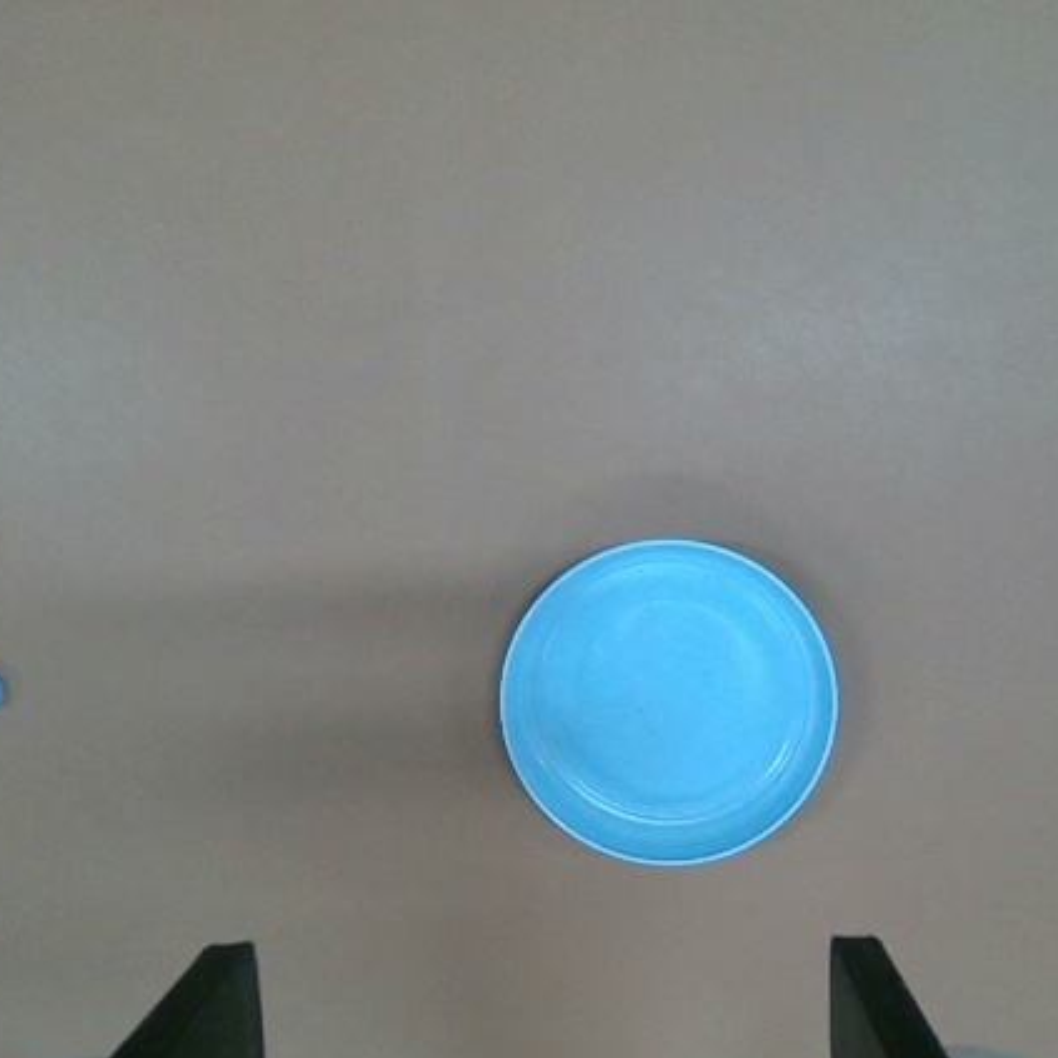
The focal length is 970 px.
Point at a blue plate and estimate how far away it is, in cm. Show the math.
Pixel: (666, 674)
Opposite edges: (501, 702), (836, 702)
Size in pixels = 836 - 501 = 335 px
Real size ≈ 19.8 cm
Depth = focal length × real size / size in pixels = 970 × 19.8 / 335 = 57.3 cm
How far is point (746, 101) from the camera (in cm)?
53.5
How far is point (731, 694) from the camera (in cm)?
58.8
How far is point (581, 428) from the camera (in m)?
0.571
